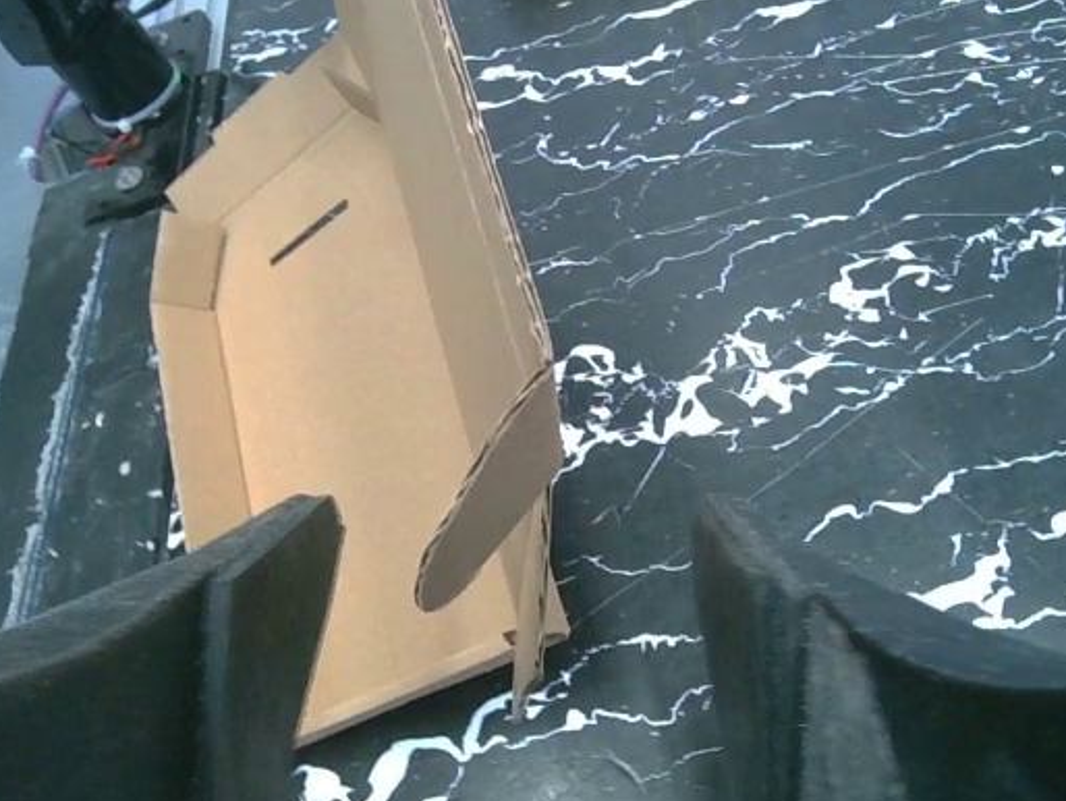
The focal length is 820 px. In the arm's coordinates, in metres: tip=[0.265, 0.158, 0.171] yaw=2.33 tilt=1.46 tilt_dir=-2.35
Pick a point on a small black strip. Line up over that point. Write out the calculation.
Small black strip: at (339, 208)
Going straight down, the gripper lands at: (640, 714)
Gap right in the picture ≈ -0.101 m
Gap up in the picture ≈ 0.196 m
Picture right, in the arm's axes = (cos(yaw), sin(yaw)) = (cos(2.33), sin(2.33)) = (-0.688, 0.725)
Picture up, in the arm's axes = (-sin(yaw), cos(yaw)) = (-0.725, -0.688)
Move = gap right * picture right + gap up * picture up = -0.101 * (-0.688, 0.725) + 0.196 * (-0.725, -0.688) = (-0.073, -0.208) m
Target = tip + move = (0.265, 0.158) + (-0.073, -0.208) = (0.192, -0.050) m
Length of the move = sqrt((-0.073)^2 + (-0.208)^2) = 0.220 m
Lined up before the move (within 0.02 m)? 0.220 >= 0.02, so no
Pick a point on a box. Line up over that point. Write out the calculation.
Box: at (353, 341)
Going straight down, the gripper lands at: (640, 714)
Gap right in the picture ≈ -0.096 m
Gap up in the picture ≈ 0.139 m
Picture right, in the arm's axes = (cos(yaw), sin(yaw)) = (cos(2.33), sin(2.33)) = (-0.688, 0.725)
Picture up, in the arm's axes = (-sin(yaw), cos(yaw)) = (-0.725, -0.688)
Move = gap right * picture right + gap up * picture up = -0.096 * (-0.688, 0.725) + 0.139 * (-0.725, -0.688) = (-0.035, -0.165) m
Target = tip + move = (0.265, 0.158) + (-0.035, -0.165) = (0.230, -0.007) m
Length of the move = sqrt((-0.035)^2 + (-0.165)^2) = 0.169 m
Lined up before the move (within 0.02 m)? 0.169 >= 0.02, so no
